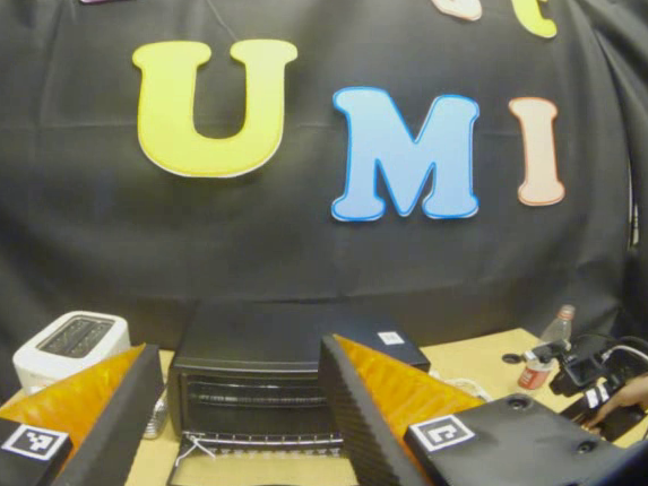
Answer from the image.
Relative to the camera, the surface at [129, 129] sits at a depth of 64.1 centimeters.
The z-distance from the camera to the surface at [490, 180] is 82.9 centimeters.
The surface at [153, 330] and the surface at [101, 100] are 61.6 centimeters apart.
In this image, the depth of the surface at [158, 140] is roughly 65.1 centimeters.
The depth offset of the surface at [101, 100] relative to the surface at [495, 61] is -17.9 centimeters.
